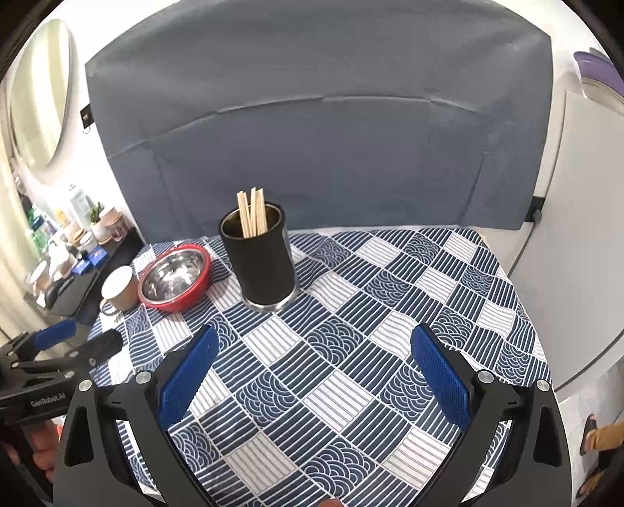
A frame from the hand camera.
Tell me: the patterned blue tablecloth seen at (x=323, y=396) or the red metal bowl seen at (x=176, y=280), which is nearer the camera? patterned blue tablecloth
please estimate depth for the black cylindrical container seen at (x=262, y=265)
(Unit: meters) 0.363
